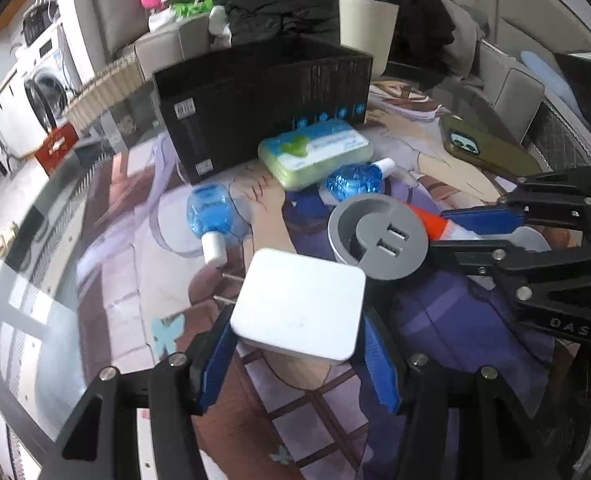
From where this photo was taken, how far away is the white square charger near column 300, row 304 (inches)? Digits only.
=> 4.2
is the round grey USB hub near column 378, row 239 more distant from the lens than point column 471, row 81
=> no
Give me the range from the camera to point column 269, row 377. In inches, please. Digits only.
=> 4.3
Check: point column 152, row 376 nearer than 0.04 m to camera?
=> no
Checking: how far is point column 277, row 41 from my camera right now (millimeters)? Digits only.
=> 207
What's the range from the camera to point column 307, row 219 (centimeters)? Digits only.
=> 16.0
